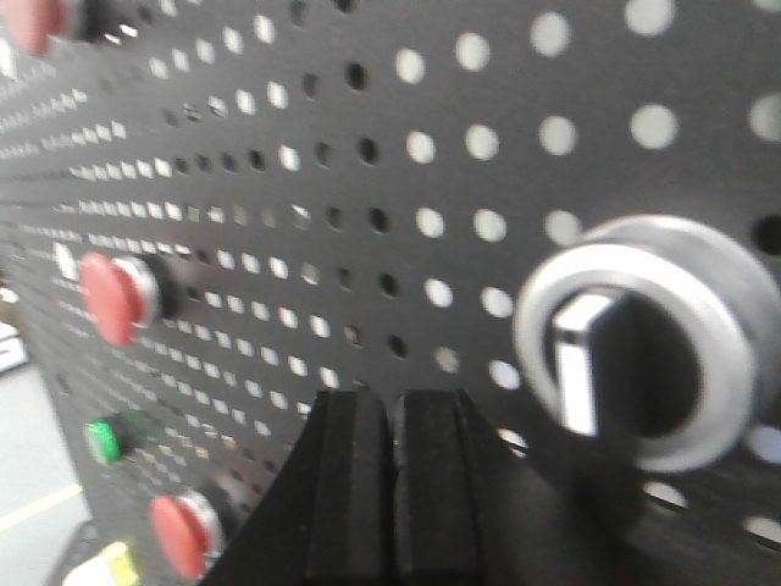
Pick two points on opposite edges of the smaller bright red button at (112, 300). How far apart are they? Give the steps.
Physical span ≈ 3.9 cm
Opposite edges: (92, 253), (131, 342)
Span in the image = √((131 - 92)² + (342 - 253)²) = 97 px
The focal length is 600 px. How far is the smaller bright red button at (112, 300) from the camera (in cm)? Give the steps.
Depth = focal length × physical span / span in the image = 600 × 3.9 / 97 = 24.1 cm
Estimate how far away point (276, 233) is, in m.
0.18
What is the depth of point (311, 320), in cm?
17.9
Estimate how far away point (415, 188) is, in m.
0.14
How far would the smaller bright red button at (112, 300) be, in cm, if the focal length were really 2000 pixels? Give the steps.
Depth = focal length × physical span / span in the image = 2000 × 3.9 / 97 = 80.4 cm
